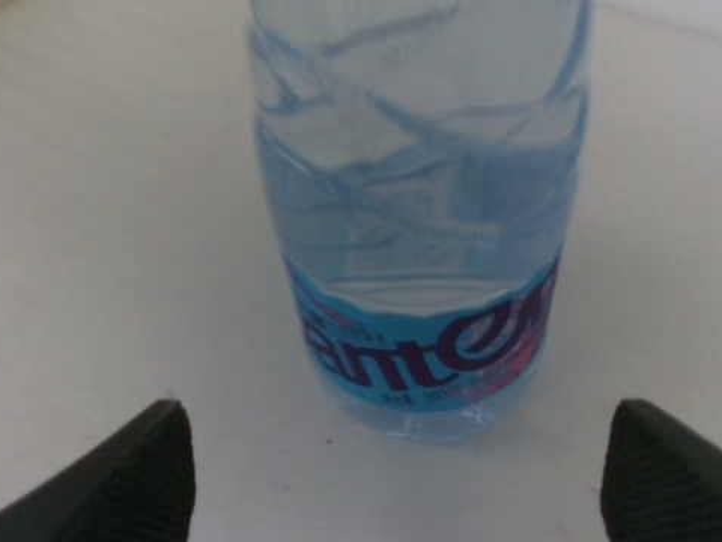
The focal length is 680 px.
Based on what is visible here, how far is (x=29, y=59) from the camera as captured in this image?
0.34 m

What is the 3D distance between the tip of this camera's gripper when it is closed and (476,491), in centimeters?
7.3

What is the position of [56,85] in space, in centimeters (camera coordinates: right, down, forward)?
(-14.2, -8.7, 32.0)

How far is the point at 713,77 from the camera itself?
29.4 centimetres

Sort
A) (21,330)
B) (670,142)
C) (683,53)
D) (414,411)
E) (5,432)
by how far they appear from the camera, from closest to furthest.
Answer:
1. (414,411)
2. (5,432)
3. (21,330)
4. (670,142)
5. (683,53)

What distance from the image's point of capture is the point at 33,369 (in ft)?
0.70

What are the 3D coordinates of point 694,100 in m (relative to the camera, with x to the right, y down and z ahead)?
(0.138, -0.071, 0.284)

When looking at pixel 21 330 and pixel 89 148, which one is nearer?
pixel 21 330

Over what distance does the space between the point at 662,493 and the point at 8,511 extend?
0.09m

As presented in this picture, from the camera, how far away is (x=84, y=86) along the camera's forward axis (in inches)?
12.49

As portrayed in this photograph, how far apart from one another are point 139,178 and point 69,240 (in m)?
0.04

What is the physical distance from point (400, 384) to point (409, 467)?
37 mm

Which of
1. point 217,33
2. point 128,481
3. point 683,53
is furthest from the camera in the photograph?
point 217,33

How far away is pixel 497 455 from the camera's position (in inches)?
7.42

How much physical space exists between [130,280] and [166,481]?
14.5 centimetres

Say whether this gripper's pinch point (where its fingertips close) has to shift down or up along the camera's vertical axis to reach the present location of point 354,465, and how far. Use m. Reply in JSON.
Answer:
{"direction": "down", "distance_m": 0.022}

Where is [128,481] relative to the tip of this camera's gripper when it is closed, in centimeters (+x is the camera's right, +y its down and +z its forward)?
(-3.7, -0.4, -2.8)

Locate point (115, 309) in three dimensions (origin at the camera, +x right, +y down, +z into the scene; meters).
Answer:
(-0.082, 0.013, 0.228)

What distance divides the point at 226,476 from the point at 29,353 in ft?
0.27

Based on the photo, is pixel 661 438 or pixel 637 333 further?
pixel 637 333

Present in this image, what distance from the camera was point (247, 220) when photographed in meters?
0.25

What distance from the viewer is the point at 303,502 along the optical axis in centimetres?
18.1

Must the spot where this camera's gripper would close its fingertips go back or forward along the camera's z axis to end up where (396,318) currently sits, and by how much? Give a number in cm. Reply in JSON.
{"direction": "forward", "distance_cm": 2.6}

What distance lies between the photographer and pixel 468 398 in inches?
6.86

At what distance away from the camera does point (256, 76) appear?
315 millimetres

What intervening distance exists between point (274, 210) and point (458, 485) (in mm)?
122

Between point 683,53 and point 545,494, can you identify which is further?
point 683,53
